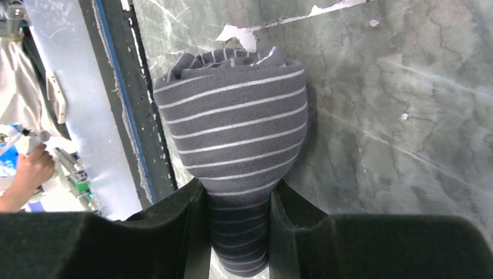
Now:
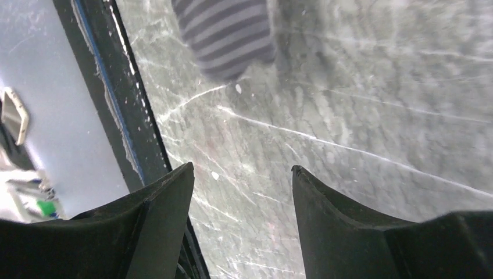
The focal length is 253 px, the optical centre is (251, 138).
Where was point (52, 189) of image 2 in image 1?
[84, 172]
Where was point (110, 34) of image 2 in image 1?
[129, 49]
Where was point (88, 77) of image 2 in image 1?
[108, 89]
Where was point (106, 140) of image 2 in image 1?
[124, 156]
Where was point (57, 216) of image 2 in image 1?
[89, 194]
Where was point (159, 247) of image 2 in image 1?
on the gripper
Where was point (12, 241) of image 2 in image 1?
on the gripper
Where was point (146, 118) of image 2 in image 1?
[162, 154]
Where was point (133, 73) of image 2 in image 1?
[150, 102]
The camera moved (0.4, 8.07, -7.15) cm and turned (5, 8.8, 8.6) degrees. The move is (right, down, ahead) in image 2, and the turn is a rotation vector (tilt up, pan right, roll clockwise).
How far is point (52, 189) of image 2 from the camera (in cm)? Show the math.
Match in image 1: (84, 172)
Lens distortion: small
Corrected for the turn = (84, 172) rotated by (-5, -8.8, -8.6) degrees = (27, 232)
Disparity in y = 232 - 189 = 43 px
Pixels from centre = 232 - 138 = 94 px
Depth = (focal length · move down - pixels from centre · move ahead) / disparity = (253 · 8.07 - 94 · (-7.15)) / 43 = (2041.71 - (-672.1)) / 43 = 2713.81 / 43 = 63.1 cm
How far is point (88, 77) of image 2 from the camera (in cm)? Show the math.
Match in image 1: (108, 89)
Lens distortion: small
Corrected for the turn = (108, 89) rotated by (-5, -8.8, -8.6) degrees = (48, 135)
Disparity in y = 135 - 77 = 58 px
Pixels from centre = 135 - 138 = -3 px
Depth = (focal length · move down - pixels from centre · move ahead) / disparity = (253 · 8.07 - (-3) · (-7.15)) / 58 = (2041.71 - 21.45) / 58 = 2020.26 / 58 = 34.8 cm
